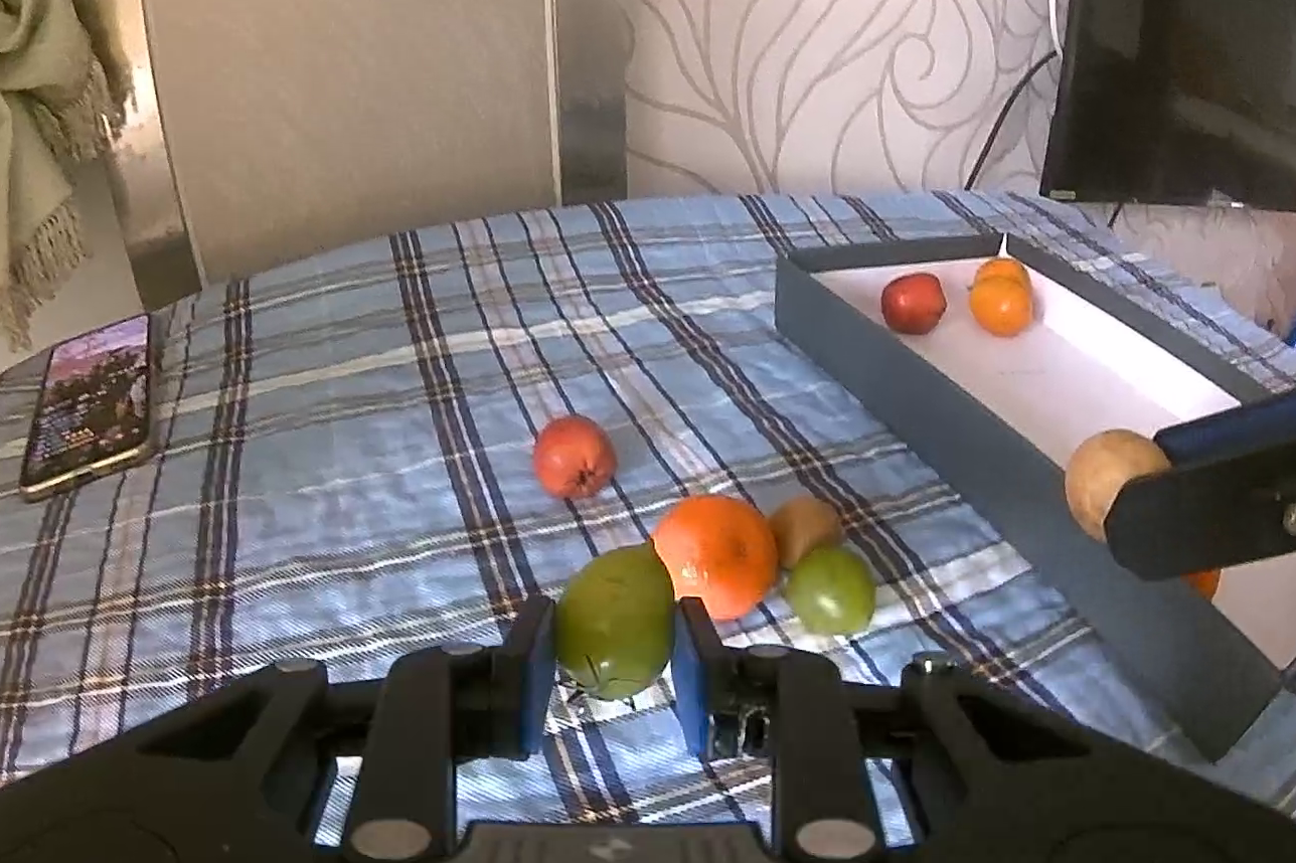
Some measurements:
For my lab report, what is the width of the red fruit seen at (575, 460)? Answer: The breadth of the red fruit seen at (575, 460) is about 2.9 centimeters.
